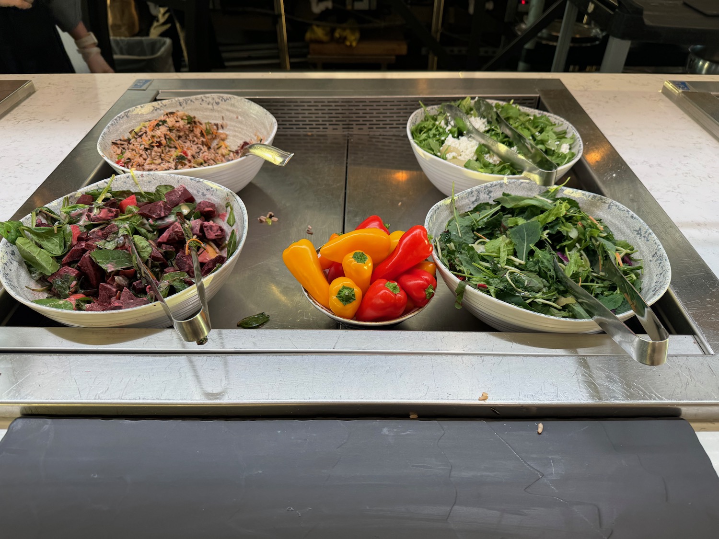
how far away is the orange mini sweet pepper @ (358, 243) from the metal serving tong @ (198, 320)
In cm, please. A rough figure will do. ~22 centimeters
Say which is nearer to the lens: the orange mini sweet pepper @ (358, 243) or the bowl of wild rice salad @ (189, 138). The orange mini sweet pepper
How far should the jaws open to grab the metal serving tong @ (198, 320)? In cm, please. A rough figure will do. ~5 centimeters
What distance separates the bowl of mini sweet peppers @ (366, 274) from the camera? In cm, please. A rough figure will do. ~79 centimeters
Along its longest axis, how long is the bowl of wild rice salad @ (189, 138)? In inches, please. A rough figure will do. ~12 inches
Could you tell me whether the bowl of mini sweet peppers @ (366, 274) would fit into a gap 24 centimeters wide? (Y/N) Y
